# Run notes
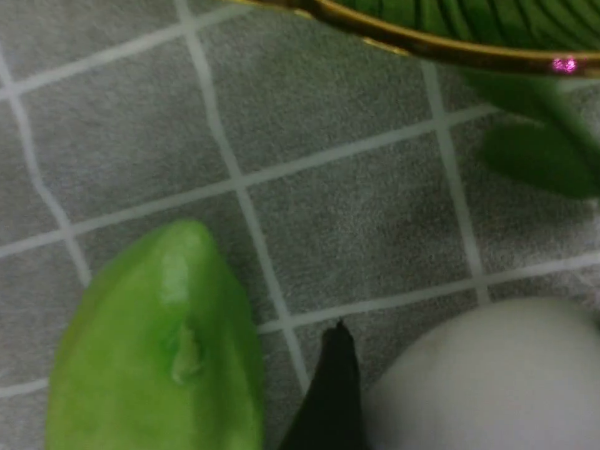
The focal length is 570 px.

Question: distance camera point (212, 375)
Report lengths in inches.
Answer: 4.5 in

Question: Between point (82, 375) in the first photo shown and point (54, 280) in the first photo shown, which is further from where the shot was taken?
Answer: point (54, 280) in the first photo shown

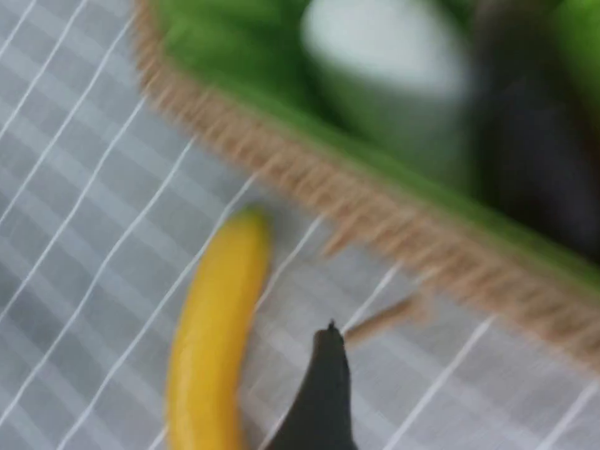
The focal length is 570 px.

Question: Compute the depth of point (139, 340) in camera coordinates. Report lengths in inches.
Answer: 13.1 in

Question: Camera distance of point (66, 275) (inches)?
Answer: 14.3 in

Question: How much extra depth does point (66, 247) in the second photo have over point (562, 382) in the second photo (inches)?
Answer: 4.6 in

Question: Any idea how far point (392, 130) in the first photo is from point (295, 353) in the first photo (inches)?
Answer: 2.5 in

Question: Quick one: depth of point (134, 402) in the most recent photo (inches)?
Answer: 12.9 in

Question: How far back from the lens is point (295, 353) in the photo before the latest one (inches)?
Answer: 6.0 in

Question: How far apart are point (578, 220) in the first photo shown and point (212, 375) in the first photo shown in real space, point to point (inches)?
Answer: 3.5 in

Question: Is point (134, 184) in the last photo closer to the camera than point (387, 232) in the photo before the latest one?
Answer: no

